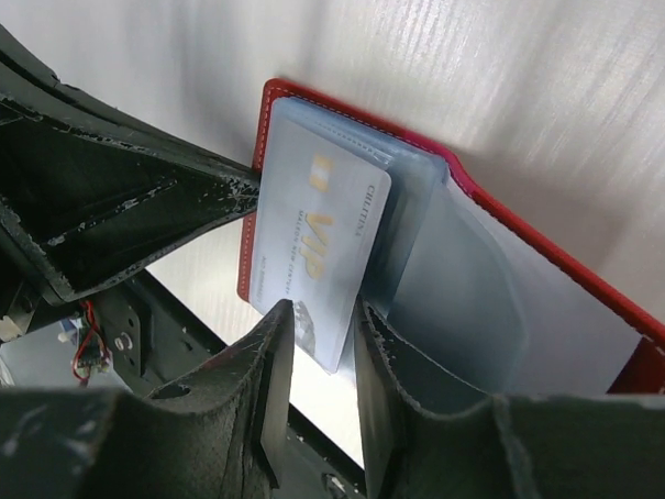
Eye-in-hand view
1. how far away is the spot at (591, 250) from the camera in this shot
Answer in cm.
About 11.4 centimetres from the camera.
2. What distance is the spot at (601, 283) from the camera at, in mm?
114 millimetres or so.
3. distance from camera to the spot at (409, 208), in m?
Roughly 0.132 metres.
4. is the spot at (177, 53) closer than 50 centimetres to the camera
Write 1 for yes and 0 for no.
1
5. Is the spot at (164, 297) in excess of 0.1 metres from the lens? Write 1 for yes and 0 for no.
1
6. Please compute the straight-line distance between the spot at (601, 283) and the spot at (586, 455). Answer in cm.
About 9.9 centimetres.
